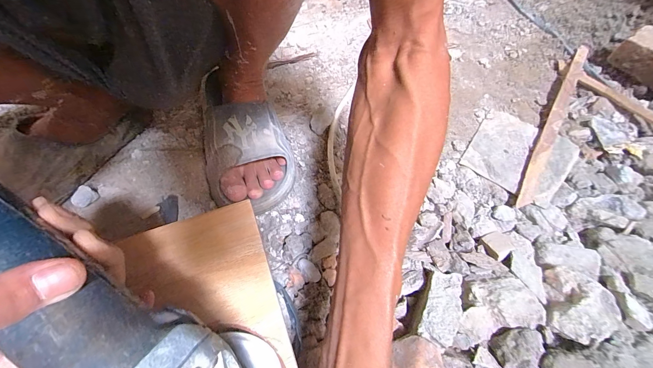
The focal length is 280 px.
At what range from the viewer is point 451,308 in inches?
12.30

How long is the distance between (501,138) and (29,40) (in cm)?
60.0

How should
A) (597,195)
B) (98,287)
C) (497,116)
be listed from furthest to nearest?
(497,116) → (597,195) → (98,287)

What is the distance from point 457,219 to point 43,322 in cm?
41.5

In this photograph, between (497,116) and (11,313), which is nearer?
(11,313)

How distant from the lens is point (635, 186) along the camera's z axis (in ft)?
1.450

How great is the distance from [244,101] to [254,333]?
0.296m

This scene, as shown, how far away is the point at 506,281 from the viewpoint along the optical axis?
1.108 feet

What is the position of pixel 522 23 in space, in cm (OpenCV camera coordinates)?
(47.4, -38.7, 67.7)

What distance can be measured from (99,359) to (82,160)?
38.5cm

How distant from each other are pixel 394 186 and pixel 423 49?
104mm

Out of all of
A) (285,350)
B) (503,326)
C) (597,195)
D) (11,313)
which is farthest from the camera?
(597,195)

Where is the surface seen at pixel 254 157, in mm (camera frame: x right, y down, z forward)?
(-100, -37, 390)

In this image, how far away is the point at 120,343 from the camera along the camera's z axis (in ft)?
0.476

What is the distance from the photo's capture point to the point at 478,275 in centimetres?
35.6

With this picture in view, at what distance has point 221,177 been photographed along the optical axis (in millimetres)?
382

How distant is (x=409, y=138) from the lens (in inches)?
8.05

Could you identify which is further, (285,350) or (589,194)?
(589,194)

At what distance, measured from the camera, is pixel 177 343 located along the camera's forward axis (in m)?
0.149

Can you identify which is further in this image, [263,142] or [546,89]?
[546,89]

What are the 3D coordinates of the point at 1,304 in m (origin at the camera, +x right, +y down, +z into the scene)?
(-0.146, 0.054, 0.126)

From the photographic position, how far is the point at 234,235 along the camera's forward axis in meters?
0.282

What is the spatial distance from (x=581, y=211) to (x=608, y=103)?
0.265 m
